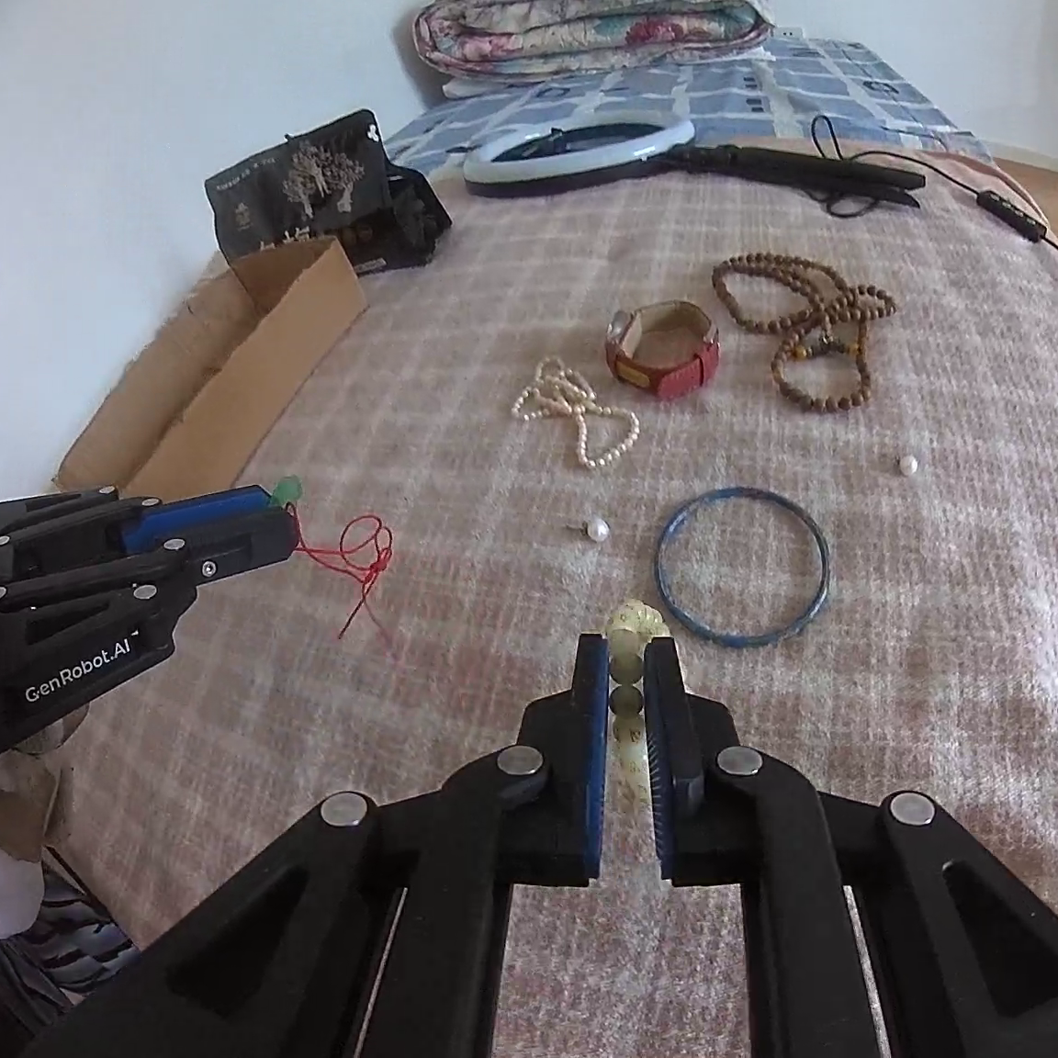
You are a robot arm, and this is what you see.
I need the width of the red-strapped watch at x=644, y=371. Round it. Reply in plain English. The width of the red-strapped watch at x=644, y=371 is 0.06 m.
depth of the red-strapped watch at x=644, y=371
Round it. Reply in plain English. In this image, the depth of the red-strapped watch at x=644, y=371 is roughly 0.27 m.
